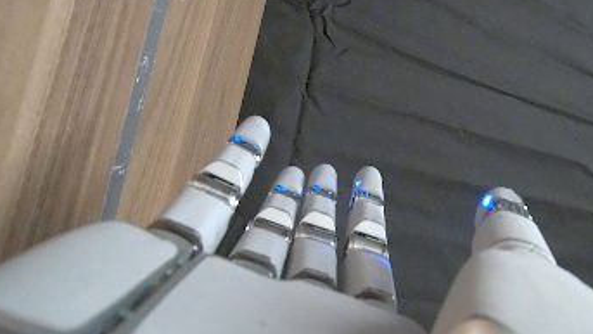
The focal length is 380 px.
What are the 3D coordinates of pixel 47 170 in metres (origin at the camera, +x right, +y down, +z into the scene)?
(-0.110, 0.002, 0.209)

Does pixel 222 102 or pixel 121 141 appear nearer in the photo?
pixel 121 141

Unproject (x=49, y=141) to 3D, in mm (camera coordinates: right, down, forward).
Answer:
(-107, -10, 205)

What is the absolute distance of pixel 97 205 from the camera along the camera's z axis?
0.255 metres

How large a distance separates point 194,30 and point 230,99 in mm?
145

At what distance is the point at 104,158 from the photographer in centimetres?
25.3

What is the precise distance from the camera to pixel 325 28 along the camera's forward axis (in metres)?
0.638

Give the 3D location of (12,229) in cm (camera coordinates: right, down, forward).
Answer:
(-11.6, 2.5, 19.5)

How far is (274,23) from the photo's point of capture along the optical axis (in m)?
0.627

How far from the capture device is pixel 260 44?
2.048ft

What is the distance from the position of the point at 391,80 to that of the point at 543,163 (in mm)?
339

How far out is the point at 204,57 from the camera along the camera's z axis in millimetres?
371

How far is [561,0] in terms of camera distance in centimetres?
67.3

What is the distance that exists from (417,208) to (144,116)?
0.483m

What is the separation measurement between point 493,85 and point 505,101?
37 mm

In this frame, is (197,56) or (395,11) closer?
(197,56)

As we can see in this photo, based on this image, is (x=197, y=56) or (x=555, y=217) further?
(x=555, y=217)

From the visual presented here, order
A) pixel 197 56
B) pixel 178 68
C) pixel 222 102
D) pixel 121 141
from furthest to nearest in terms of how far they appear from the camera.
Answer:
pixel 222 102 > pixel 197 56 > pixel 178 68 > pixel 121 141

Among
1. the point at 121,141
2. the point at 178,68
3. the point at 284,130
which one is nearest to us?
the point at 121,141

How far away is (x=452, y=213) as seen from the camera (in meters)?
0.649

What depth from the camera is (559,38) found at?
67.1 centimetres

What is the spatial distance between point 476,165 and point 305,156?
1.030 ft

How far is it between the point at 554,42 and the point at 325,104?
47.3 centimetres
